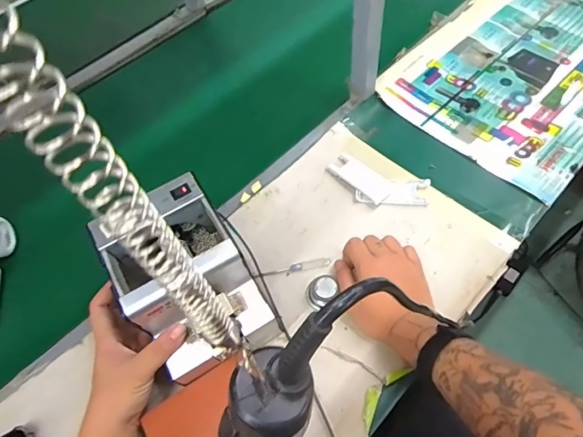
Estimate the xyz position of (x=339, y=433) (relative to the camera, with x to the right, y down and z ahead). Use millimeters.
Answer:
(54, 238, 458)

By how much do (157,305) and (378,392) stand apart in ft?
0.862

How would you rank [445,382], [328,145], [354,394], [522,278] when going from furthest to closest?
1. [522,278]
2. [328,145]
3. [354,394]
4. [445,382]

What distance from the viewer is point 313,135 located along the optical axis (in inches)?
26.61

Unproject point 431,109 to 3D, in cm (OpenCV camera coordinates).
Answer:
(23.4, -18.2, 68.3)

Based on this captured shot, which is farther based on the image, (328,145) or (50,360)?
(328,145)

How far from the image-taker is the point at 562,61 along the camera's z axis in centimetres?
71.6

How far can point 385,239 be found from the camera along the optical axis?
534 millimetres

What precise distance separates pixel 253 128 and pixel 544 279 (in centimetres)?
106.5

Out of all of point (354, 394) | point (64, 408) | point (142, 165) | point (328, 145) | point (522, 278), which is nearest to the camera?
point (354, 394)

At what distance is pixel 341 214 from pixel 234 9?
58.3cm

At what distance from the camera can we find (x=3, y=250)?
2.041ft

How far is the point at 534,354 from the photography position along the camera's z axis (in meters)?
1.280

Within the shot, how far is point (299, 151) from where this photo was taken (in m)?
0.661

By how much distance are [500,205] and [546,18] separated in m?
0.470

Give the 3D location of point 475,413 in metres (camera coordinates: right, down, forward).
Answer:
(0.157, 0.166, 0.347)

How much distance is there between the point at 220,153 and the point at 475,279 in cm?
59.2

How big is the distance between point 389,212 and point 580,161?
29.7 cm

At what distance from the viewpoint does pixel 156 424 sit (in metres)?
0.456

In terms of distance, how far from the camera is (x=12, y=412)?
1.674 feet

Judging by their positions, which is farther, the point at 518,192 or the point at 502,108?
the point at 502,108

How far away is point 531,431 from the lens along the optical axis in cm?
29.7

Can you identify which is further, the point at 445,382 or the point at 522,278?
the point at 522,278
